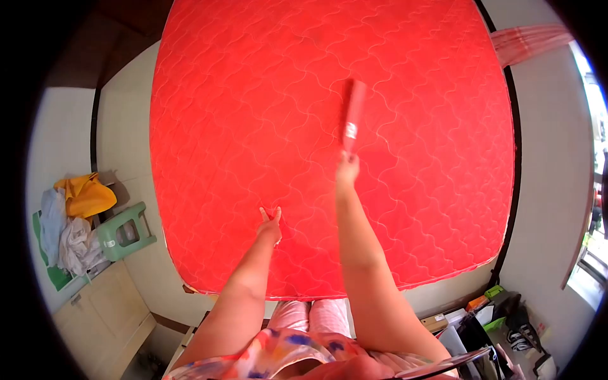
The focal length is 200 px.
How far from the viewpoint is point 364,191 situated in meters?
0.67

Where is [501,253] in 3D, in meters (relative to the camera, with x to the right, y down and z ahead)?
(1.696, 0.537, 1.171)

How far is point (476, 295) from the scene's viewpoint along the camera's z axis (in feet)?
3.96

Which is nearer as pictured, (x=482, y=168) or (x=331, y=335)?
(x=331, y=335)

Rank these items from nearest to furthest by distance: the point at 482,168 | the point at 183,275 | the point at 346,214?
1. the point at 346,214
2. the point at 482,168
3. the point at 183,275

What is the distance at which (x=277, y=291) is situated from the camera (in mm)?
770

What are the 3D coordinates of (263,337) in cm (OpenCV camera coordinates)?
(-9.8, 24.0, 25.5)

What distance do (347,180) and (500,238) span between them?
102.4 centimetres

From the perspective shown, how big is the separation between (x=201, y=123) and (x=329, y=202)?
57.0 centimetres

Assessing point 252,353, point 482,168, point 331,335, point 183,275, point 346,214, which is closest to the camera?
point 252,353

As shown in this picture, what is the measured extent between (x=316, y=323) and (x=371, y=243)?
45.8cm

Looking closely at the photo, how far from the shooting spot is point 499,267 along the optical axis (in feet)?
3.82

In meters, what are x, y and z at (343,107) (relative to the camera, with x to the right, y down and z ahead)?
(0.073, -0.295, 0.594)

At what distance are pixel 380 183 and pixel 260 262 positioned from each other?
472 millimetres

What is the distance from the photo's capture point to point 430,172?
664 millimetres

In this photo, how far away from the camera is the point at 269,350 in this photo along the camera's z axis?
0.777 ft

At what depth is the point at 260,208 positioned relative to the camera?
0.68 metres

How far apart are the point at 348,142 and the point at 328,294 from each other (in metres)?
0.64

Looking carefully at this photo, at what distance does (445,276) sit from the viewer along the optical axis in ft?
2.53

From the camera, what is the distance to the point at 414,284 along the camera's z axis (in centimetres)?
77.7

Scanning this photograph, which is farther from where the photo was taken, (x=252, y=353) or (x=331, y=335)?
(x=331, y=335)

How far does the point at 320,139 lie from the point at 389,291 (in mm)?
500
